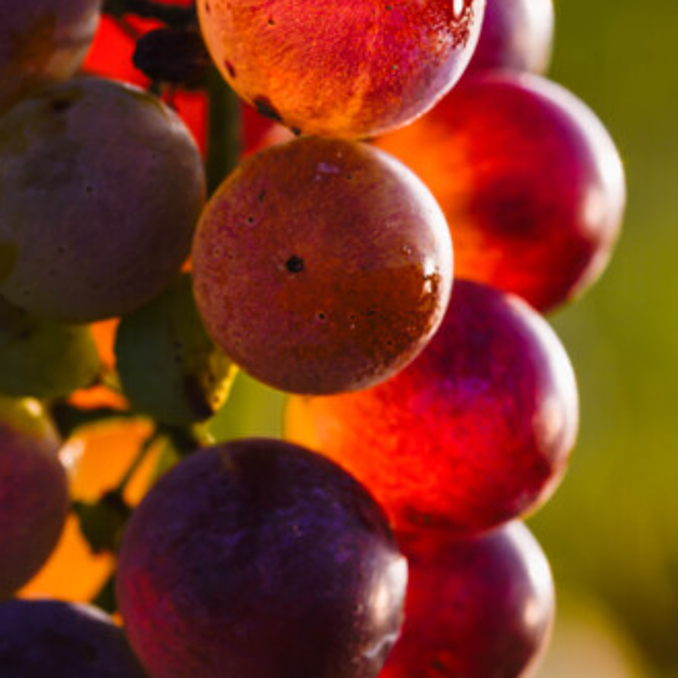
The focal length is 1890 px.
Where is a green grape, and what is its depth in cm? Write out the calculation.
Position in the image: (85, 200)
Endpoints: (21, 306), (151, 95)
Span in pixels = √((151 − 21)² + (306 − 95)²) = 248 px
Real span ≈ 1.4 cm
Depth = focal length × real span / span in pixels = 1890 × 1.4 / 248 = 10.7 cm
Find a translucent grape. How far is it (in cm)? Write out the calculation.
Position in the image: (458, 419)
Endpoints: (347, 468), (569, 365)
Span in pixels = √((569 − 347)² + (468 − 365)²) = 245 px
Real span ≈ 1.4 cm
Depth = focal length × real span / span in pixels = 1890 × 1.4 / 245 = 10.8 cm
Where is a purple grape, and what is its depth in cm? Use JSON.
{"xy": [260, 584], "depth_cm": 10.3}
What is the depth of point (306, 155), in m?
0.103
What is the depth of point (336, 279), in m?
0.101
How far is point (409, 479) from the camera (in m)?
0.111
